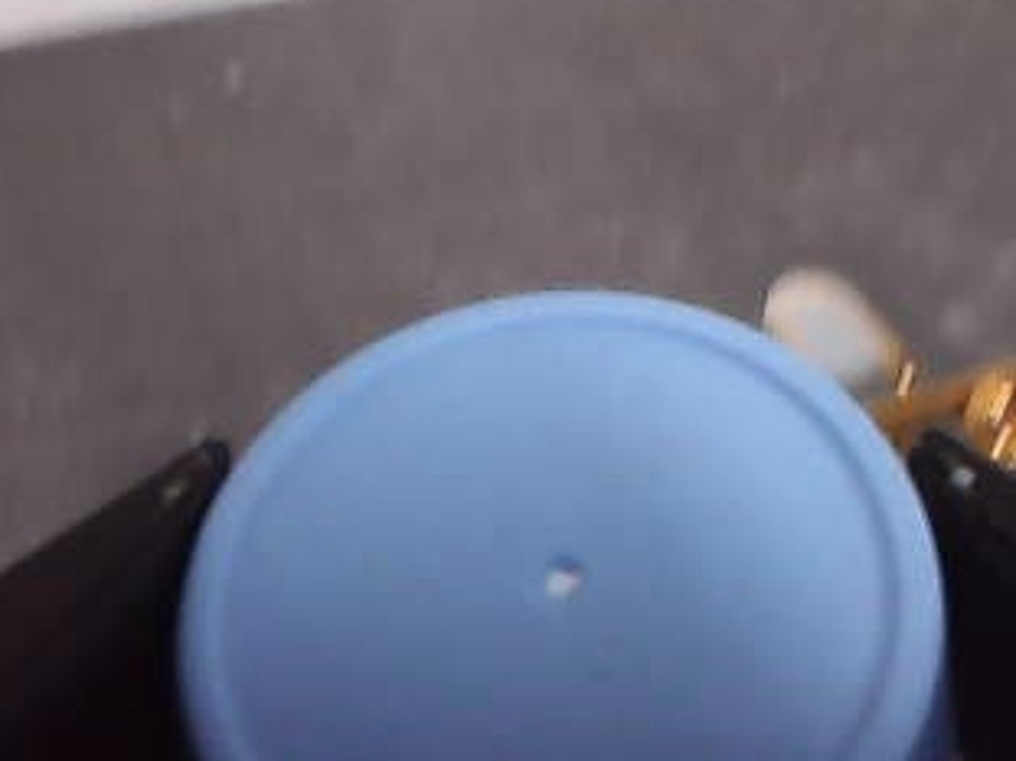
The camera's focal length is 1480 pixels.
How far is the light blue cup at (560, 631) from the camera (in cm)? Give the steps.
Physical span ~ 5.2 cm
Opposite edges: (181, 631), (942, 631)
Apparent span = 942 - 181 = 761 px
Depth = focal length * physical span / apparent span = 1480 * 5.2 / 761 = 10.1 cm
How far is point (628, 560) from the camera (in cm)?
10.3
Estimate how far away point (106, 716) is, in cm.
10.2
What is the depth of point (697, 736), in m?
0.094
